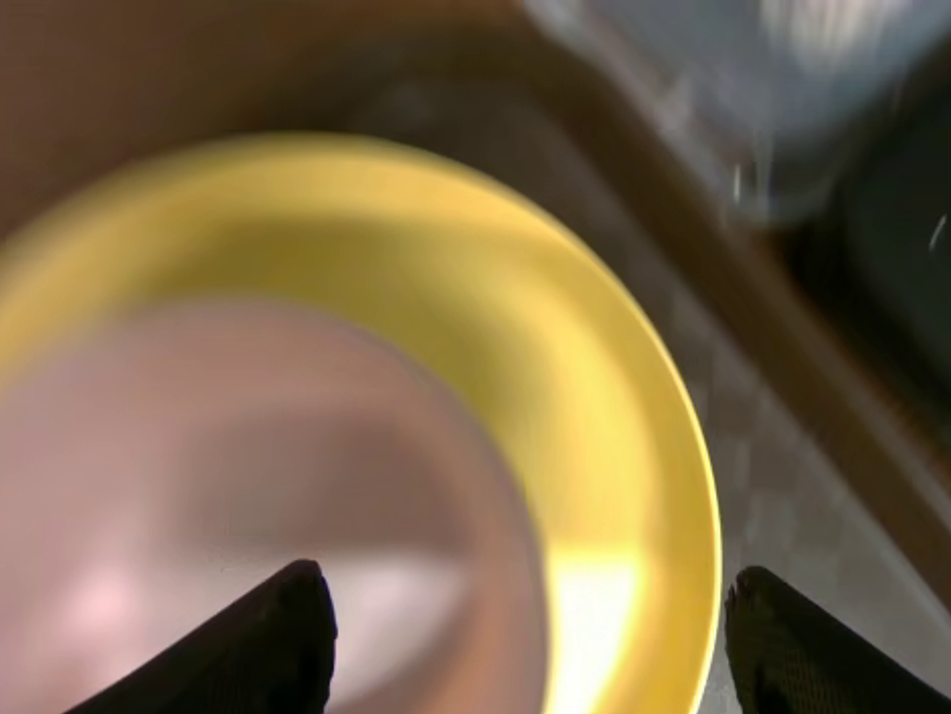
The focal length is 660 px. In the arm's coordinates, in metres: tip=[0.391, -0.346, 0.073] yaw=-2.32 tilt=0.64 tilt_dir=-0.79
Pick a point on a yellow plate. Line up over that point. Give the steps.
Yellow plate: pixel (342, 223)
Going straight down, the gripper lands at: (516, 549)
Offset right in the image ≈ -0.048 m
Offset up in the image ≈ 0.084 m
Image right, in the arm's axes = (cos(yaw), sin(yaw)) = (cos(-2.32), sin(-2.32)) = (-0.681, -0.732)
Image up, in the arm's axes = (-sin(yaw), cos(yaw)) = (0.732, -0.681)
Move = offset right × image right + offset up × image up = -0.048 × (-0.681, -0.732) + 0.084 × (0.732, -0.681) = (0.094, -0.022) m
New position = tip + move = (0.391, -0.346) + (0.094, -0.022) = (0.485, -0.368) m
Length of the move = √(0.094² + (-0.022)²) = 0.097 m
Lined up before the move (within 0.02 m)? 0.097 ≥ 0.02, so no
